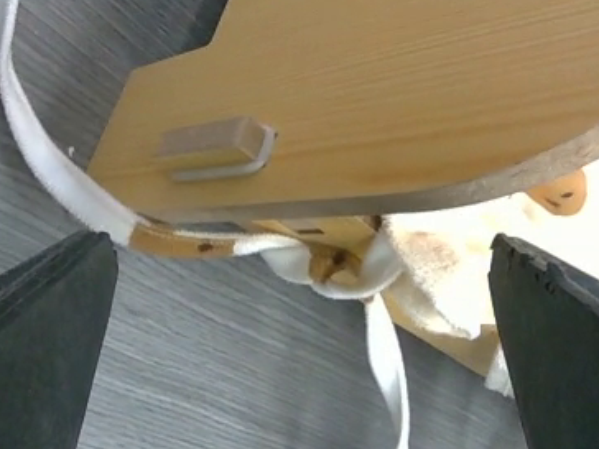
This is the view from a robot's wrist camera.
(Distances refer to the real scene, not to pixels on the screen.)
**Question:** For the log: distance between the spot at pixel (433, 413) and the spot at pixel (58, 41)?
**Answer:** From the spot at pixel (433, 413) to the spot at pixel (58, 41) it is 29.6 centimetres.

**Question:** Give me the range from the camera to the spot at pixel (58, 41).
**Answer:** The spot at pixel (58, 41) lies at roughly 22.0 centimetres from the camera.

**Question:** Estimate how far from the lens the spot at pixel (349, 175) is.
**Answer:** Judging by eye, the spot at pixel (349, 175) is 14.4 centimetres from the camera.

